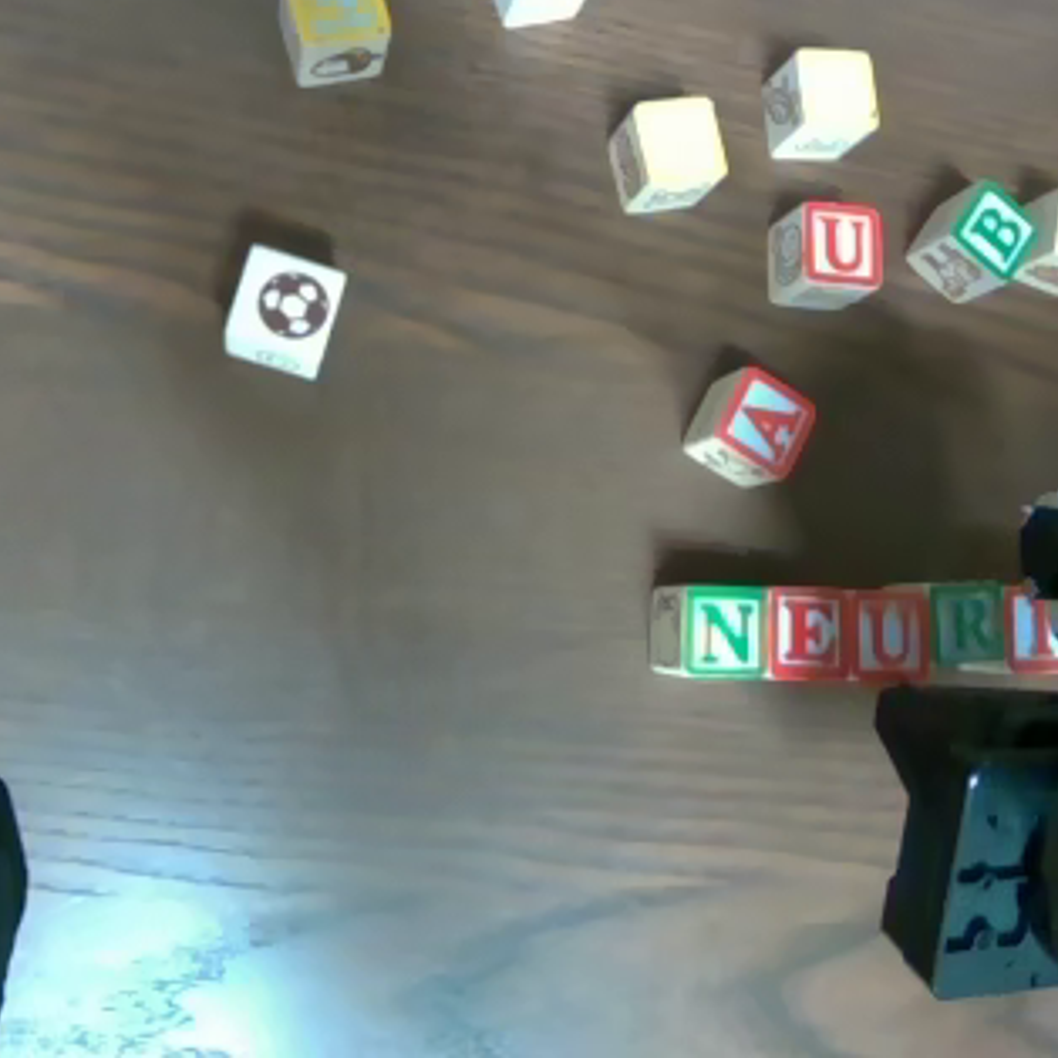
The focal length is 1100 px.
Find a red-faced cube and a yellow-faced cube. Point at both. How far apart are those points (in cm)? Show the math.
Red-faced cube: pixel (830, 234), depth ≈ 38.9 cm
Yellow-faced cube: pixel (335, 18), depth ≈ 35.5 cm
Offset in the image plane ≈ 18.2 cm
Depth offset = 38.9 − 35.5 = 3.4 cm
Straight-line distance = √(offset in the image plane² + depth offset²) = √(18.2² + 3.4²) = 18.5 cm
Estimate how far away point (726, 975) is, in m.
0.373
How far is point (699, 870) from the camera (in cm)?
37.6
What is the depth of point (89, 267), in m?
0.355
